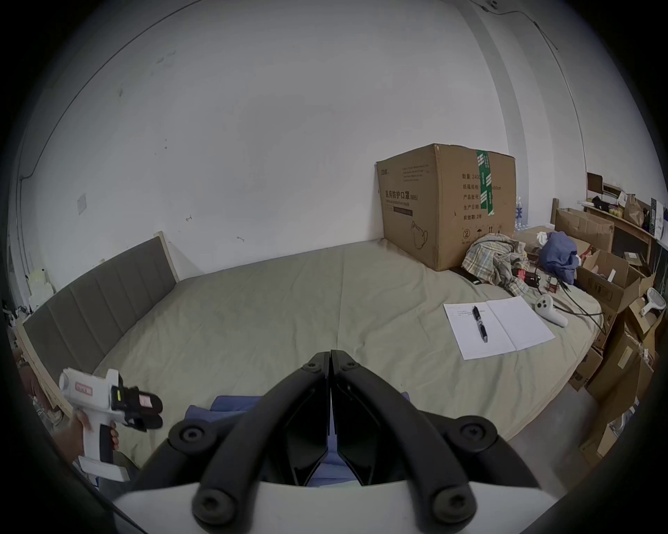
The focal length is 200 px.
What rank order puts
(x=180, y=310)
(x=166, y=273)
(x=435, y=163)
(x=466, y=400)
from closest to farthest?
(x=466, y=400) → (x=435, y=163) → (x=180, y=310) → (x=166, y=273)

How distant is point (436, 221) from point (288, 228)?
2.717 ft

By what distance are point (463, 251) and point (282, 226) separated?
3.212ft

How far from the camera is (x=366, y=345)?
0.437m

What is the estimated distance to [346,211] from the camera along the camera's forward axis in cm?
118.2

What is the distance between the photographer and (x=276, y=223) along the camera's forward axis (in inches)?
45.14

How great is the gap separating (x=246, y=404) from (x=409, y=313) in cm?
46.1

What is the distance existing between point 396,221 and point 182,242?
1.374m

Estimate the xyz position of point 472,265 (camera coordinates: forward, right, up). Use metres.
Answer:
(0.618, 0.511, 0.009)

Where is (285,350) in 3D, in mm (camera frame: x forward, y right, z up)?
(457, -122, -207)

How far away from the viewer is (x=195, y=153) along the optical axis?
897 mm

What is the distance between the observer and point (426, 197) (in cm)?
69.3

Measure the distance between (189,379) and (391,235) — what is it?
116.2 cm

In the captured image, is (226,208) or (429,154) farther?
(226,208)

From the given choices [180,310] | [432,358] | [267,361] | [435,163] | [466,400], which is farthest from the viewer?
[180,310]

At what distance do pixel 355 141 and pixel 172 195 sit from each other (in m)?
1.224

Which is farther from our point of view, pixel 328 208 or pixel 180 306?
pixel 328 208

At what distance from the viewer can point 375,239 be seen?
4.195ft

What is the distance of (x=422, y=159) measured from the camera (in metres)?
0.642

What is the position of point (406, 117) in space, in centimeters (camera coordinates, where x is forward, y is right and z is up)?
(98.2, 46.8, 96.8)

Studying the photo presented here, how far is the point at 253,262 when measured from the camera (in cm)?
120.8

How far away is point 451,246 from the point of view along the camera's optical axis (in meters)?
0.692
